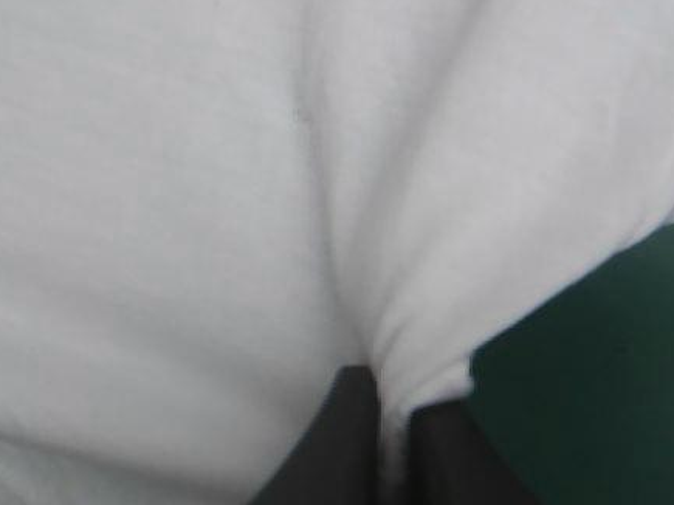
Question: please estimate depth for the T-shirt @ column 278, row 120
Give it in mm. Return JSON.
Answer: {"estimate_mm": 175}

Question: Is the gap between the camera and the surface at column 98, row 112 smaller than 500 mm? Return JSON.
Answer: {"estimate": true}

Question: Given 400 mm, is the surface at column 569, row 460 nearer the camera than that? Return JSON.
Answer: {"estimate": true}

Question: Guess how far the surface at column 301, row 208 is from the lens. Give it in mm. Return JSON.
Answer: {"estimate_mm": 173}

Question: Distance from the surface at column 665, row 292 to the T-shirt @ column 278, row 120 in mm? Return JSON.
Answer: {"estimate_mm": 95}

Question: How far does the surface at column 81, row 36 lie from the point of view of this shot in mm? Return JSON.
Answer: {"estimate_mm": 186}

